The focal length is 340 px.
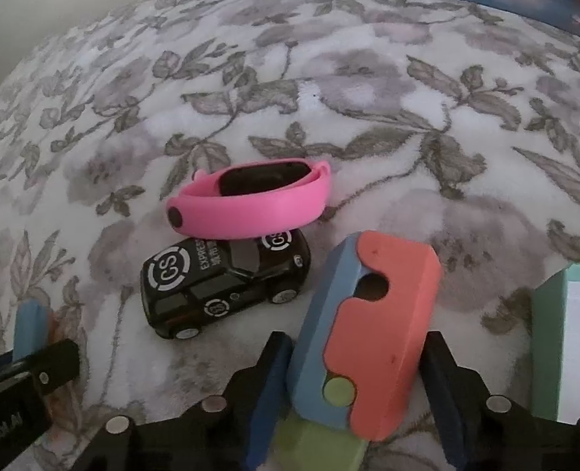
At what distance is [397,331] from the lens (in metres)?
0.100

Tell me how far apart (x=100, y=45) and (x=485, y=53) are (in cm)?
40.8

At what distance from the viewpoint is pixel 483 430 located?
0.198ft

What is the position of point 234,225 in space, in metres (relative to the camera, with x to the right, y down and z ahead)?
(-0.020, -0.003, 0.117)

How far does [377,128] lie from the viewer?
16.4 cm

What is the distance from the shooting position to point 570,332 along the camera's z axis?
0.097 metres

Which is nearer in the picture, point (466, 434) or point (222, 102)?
point (466, 434)

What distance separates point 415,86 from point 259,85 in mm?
95

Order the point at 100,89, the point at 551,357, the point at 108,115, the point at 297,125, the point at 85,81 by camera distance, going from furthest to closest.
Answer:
1. the point at 85,81
2. the point at 100,89
3. the point at 108,115
4. the point at 297,125
5. the point at 551,357

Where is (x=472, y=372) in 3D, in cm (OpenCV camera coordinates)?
(5.2, 4.0, 8.2)

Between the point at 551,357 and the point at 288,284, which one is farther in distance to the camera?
the point at 288,284

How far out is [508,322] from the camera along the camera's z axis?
0.110m

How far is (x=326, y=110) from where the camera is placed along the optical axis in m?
0.177

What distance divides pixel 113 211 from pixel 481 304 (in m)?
0.193

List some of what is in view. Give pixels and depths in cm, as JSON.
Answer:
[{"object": "teal box", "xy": [550, 331], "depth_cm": 8.7}, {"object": "black toy car", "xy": [225, 281], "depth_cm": 11.8}, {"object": "pink wristband", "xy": [250, 204], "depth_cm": 11.5}]

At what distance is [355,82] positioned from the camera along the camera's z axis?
18.4 cm

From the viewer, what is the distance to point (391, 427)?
0.092 meters

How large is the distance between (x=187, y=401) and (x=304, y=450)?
0.176 ft
